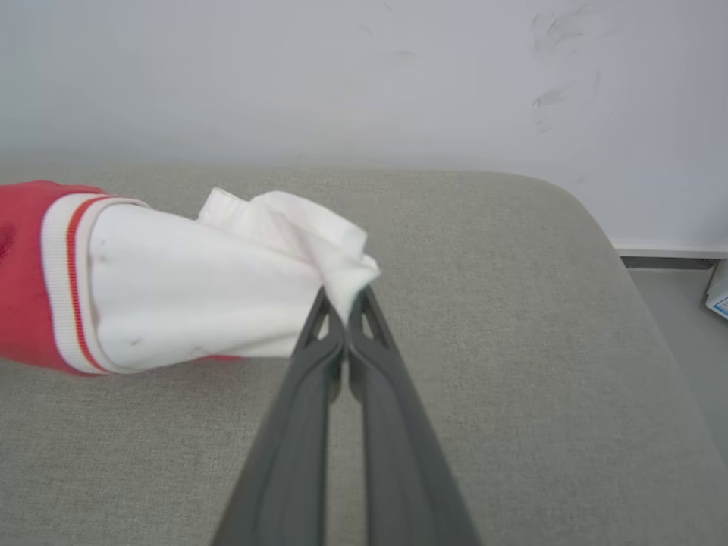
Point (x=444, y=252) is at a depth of 341 millimeters.
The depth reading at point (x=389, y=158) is 574 millimeters.
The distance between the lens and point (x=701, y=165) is 604 millimeters.
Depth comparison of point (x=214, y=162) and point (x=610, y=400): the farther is point (x=214, y=162).
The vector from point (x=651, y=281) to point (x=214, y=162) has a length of 871 millimeters.
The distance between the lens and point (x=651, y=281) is 776 millimeters.
